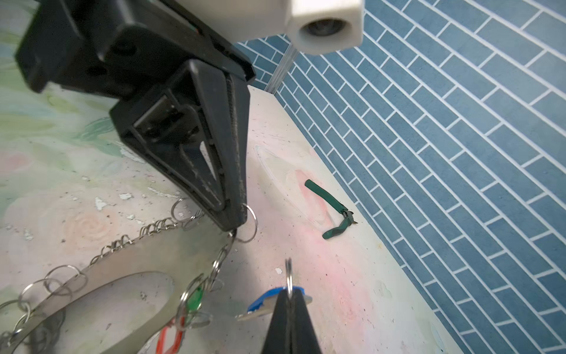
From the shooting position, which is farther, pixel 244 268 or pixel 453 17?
pixel 453 17

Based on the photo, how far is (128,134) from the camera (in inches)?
4.37

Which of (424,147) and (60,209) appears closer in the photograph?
(60,209)

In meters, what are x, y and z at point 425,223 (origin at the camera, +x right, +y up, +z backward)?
(0.377, -0.098, -0.548)

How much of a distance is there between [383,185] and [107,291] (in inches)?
24.93

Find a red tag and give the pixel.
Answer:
(166,340)

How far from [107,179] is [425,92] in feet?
2.267

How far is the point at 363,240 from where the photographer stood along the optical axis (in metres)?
0.527

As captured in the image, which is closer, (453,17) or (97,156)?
(97,156)

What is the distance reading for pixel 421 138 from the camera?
54.2 cm

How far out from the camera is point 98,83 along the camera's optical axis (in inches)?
3.44

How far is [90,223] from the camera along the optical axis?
0.204 m

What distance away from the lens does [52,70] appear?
0.247 feet

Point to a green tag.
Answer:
[195,298]

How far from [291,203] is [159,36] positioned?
0.375 meters

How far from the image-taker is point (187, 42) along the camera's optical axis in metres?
0.085

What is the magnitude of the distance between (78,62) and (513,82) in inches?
27.27

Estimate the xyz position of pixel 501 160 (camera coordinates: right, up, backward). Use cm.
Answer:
(48.1, 5.4, -45.0)

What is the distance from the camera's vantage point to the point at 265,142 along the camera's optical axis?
1.740 feet
